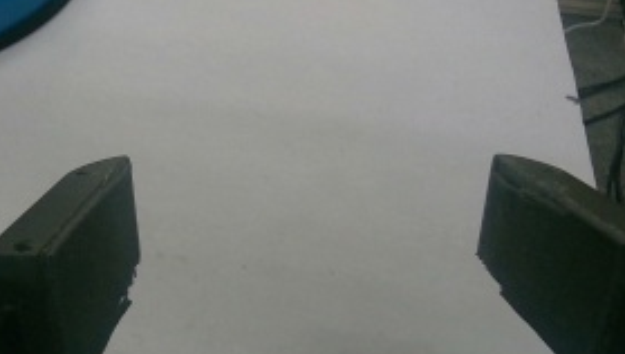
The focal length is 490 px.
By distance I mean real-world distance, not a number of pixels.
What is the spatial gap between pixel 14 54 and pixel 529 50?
0.746 feet

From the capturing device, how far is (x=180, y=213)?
16.7 centimetres

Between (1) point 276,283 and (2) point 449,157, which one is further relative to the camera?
(2) point 449,157

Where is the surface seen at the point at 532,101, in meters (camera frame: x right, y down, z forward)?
(0.089, -0.031, 0.207)

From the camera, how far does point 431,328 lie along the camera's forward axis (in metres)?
0.15

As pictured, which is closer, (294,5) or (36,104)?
(36,104)

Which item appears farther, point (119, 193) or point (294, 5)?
point (294, 5)

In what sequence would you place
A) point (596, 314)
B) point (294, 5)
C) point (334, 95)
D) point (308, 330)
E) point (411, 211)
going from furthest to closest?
point (294, 5) > point (334, 95) > point (411, 211) > point (308, 330) > point (596, 314)

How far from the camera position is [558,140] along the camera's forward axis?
0.20 metres

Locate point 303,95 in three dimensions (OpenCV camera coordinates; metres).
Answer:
(-0.004, -0.033, 0.201)

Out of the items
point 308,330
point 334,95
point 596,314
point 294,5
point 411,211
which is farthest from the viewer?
point 294,5

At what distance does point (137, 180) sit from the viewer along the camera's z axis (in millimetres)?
173

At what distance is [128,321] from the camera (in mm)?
145

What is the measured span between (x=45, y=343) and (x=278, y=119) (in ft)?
0.45

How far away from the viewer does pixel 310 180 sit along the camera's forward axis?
0.18 metres

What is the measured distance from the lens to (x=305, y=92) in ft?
0.66

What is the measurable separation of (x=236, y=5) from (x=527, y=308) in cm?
19.0

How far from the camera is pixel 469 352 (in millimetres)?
148

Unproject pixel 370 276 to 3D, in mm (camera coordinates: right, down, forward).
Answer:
(19, 32, 159)

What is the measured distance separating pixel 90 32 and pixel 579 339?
0.711 ft

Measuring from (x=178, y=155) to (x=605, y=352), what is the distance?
0.476 feet

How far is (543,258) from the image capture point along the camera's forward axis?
0.09 m

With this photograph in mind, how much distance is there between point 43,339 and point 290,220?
107 mm
